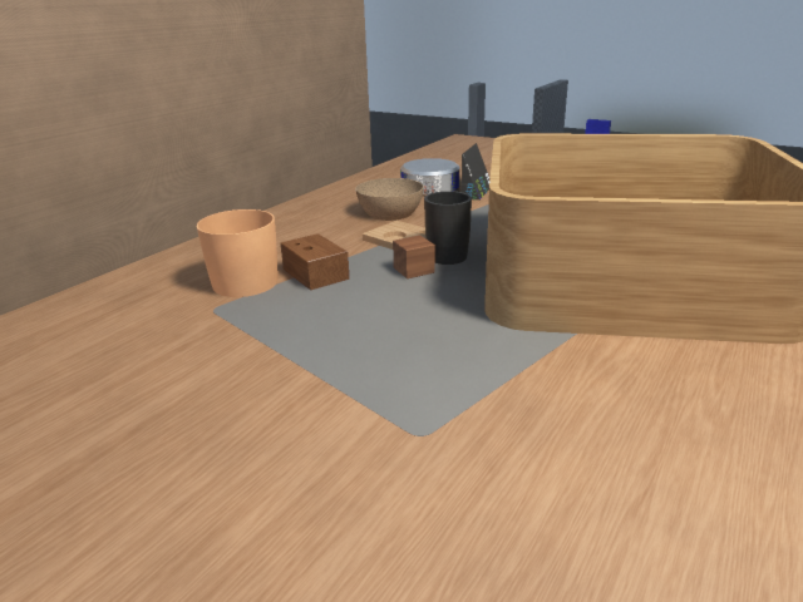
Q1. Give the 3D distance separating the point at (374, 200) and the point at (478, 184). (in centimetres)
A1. Roughly 17 cm.

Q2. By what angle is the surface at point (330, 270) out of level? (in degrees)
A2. Roughly 90 deg.

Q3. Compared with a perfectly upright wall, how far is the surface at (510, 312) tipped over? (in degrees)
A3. Roughly 0 deg.

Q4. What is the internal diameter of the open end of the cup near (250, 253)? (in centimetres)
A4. Roughly 7 cm.

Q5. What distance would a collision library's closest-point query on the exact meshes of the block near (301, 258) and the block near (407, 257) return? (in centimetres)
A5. Roughly 5 cm.

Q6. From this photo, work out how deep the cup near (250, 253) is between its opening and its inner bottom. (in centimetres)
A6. Roughly 6 cm.

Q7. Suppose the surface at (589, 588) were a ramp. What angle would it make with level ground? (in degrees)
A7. Roughly 0 deg.

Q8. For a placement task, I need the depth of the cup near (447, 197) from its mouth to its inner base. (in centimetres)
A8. Roughly 6 cm.

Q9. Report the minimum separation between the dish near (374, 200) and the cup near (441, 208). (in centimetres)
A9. Roughly 10 cm.

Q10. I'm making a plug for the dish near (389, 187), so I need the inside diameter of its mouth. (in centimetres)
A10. Roughly 8 cm.

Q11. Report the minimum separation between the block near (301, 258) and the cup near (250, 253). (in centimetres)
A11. Roughly 1 cm.

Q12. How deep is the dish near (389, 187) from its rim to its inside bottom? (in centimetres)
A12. Roughly 3 cm.

